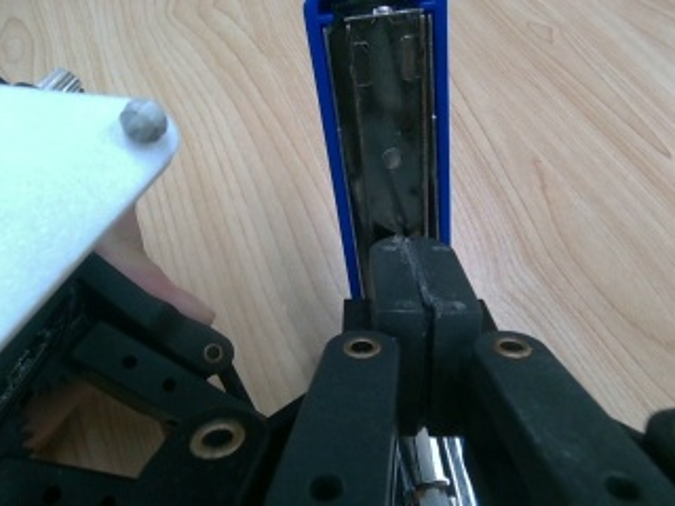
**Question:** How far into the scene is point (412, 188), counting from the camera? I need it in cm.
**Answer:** 9.8 cm

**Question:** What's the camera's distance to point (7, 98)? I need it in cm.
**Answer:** 5.5 cm

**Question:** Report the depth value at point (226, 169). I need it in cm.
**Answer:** 22.3 cm

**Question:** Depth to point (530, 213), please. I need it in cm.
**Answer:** 19.4 cm

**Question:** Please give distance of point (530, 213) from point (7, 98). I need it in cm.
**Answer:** 18.5 cm

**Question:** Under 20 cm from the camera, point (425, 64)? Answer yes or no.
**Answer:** yes

